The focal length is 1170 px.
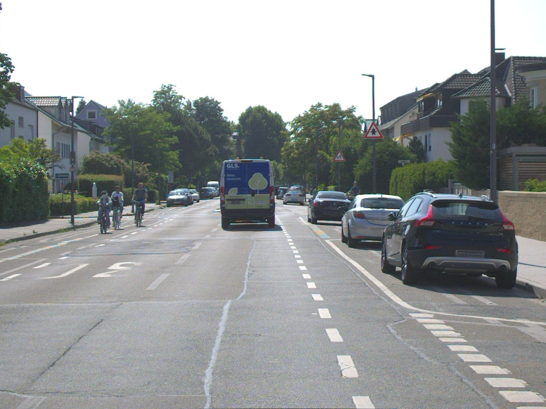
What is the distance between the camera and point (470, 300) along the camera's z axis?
1644cm

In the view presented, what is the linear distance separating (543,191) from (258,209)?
12246mm

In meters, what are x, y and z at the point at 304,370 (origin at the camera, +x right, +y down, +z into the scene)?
(0.26, 1.38, 9.77)

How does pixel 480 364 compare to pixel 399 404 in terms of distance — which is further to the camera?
pixel 480 364

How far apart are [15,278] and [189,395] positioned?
12.6 meters

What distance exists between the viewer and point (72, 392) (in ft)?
29.1

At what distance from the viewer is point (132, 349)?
36.3 feet

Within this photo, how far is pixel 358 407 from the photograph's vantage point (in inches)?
325

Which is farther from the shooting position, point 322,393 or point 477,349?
point 477,349

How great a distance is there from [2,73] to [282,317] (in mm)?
50945

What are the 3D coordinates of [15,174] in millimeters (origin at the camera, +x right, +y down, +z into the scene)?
(-10322, -1188, 46929)

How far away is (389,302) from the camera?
607 inches

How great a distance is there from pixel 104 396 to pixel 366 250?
2019cm

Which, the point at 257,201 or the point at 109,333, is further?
the point at 257,201

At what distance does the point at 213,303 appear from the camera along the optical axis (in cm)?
1521

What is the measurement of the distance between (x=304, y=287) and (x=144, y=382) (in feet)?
28.0

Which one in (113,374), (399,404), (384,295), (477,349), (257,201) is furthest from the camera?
(257,201)

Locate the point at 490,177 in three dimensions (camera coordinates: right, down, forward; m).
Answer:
(7.28, -0.92, 39.10)

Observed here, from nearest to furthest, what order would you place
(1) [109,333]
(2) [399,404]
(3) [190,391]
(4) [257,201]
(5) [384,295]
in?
1. (2) [399,404]
2. (3) [190,391]
3. (1) [109,333]
4. (5) [384,295]
5. (4) [257,201]

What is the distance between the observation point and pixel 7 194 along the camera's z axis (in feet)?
154

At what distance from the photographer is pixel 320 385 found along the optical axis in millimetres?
9154

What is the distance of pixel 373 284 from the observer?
18.5 meters

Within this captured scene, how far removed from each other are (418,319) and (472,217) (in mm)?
4422
